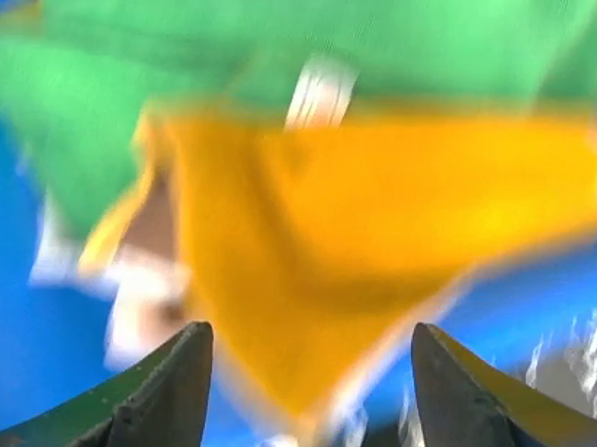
- depth check: the spot at <57, 15> beyond the spot at <233, 109>? (Y/N)
- Y
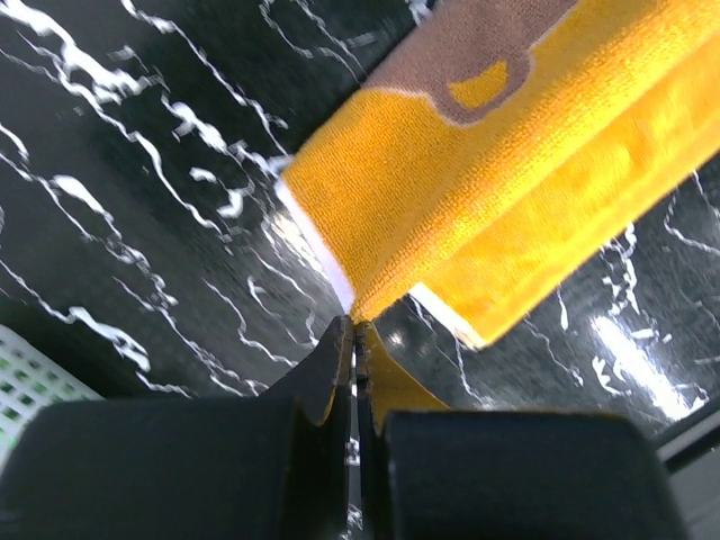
- depth check: the spot at <492, 69> beyond the spot at <555, 206>? (Y/N)
- N
